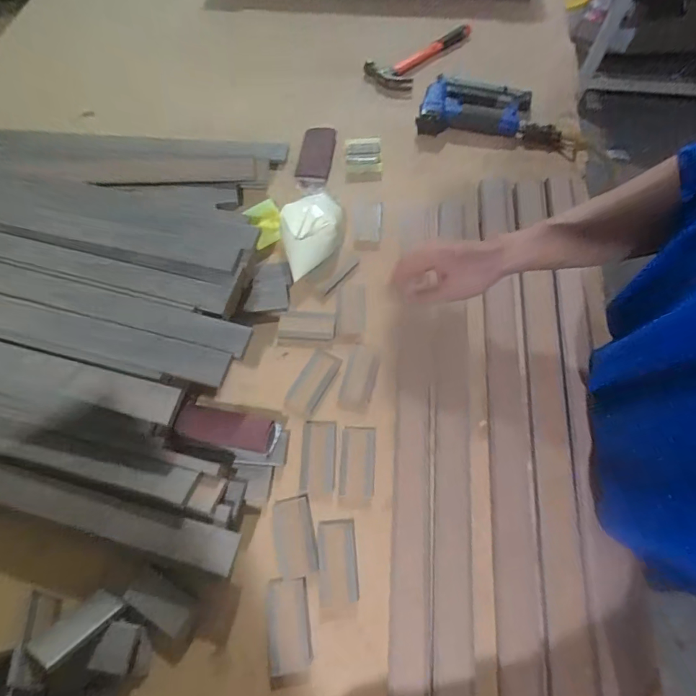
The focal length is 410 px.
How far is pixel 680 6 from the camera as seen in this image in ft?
6.399

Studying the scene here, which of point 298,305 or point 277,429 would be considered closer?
point 277,429

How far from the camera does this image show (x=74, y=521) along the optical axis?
43.5 centimetres

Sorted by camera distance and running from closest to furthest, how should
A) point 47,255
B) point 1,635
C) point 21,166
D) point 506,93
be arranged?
point 1,635
point 47,255
point 21,166
point 506,93

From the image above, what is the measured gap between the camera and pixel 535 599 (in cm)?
43.2

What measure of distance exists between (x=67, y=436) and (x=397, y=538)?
0.394m

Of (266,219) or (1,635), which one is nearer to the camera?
(1,635)

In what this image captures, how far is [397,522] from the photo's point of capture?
47.9 cm

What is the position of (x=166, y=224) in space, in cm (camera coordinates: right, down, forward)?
(-25.6, -17.5, 57.7)

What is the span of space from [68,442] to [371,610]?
0.381 metres

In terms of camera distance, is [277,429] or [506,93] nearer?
[277,429]

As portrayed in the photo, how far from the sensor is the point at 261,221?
66.1 centimetres

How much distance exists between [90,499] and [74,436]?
0.244 feet

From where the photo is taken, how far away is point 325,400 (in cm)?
53.2

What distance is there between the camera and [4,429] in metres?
0.468

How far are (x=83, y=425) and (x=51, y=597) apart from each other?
0.178 m

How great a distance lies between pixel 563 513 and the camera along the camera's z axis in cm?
46.6

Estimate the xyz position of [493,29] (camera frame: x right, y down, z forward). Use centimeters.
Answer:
(31.1, -67.7, 87.0)

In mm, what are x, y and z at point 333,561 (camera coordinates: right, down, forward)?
(-15, 235, 449)

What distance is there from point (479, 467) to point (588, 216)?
30.9 cm

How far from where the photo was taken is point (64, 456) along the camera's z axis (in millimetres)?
453

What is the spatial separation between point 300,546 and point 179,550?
0.127 metres

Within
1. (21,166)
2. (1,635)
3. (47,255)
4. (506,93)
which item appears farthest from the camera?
(506,93)
